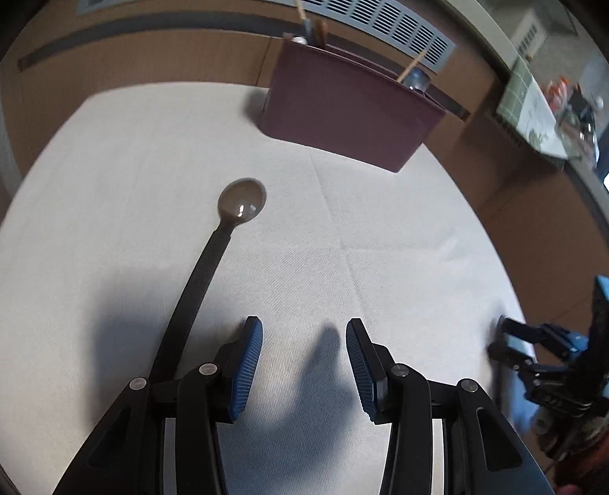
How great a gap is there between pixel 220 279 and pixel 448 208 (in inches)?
11.82

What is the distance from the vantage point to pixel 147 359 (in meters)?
0.092

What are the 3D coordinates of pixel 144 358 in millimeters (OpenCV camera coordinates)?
(-80, 54, 92)

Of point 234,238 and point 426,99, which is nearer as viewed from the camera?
point 234,238

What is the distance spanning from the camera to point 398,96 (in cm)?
18.9

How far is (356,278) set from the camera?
165 millimetres

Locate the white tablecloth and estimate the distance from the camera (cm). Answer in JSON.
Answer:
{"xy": [381, 238], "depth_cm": 19.8}

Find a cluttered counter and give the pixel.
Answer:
(554,111)

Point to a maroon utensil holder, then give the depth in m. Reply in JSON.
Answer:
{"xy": [350, 108], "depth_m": 0.204}

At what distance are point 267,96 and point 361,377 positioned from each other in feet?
0.789

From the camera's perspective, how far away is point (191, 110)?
219mm

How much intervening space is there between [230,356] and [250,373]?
13mm

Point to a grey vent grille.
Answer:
[381,21]

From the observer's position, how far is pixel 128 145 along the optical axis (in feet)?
0.535

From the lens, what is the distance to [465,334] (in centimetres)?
17.3

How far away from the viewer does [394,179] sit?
10.54 inches

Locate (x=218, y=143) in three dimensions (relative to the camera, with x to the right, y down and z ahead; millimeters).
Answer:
(-78, -96, 198)

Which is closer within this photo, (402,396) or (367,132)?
(402,396)

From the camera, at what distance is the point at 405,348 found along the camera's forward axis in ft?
0.479

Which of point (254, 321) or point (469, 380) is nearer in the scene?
point (469, 380)

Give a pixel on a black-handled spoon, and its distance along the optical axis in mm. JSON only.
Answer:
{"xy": [208, 262], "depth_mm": 133}

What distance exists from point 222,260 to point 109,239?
7.9 centimetres
